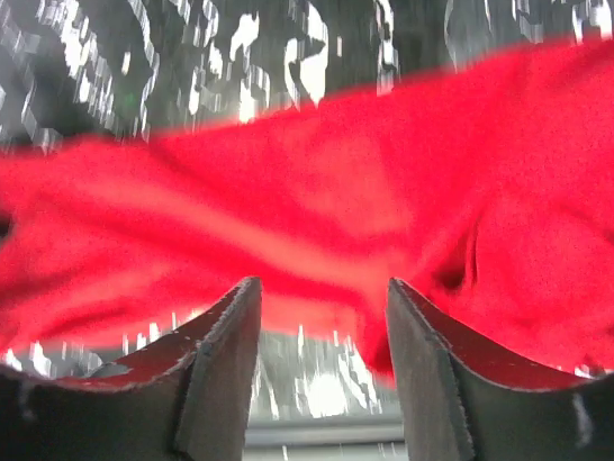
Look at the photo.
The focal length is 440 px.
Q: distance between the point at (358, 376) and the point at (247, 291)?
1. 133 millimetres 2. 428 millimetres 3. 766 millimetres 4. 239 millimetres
4
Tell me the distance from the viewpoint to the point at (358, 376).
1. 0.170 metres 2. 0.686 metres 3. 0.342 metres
3
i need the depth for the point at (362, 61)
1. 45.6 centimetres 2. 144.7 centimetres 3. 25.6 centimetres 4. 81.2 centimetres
3
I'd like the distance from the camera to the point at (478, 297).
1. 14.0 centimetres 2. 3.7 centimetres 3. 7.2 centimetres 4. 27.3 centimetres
4
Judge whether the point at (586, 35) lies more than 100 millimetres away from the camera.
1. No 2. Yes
2
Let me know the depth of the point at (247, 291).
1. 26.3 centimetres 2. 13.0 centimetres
2
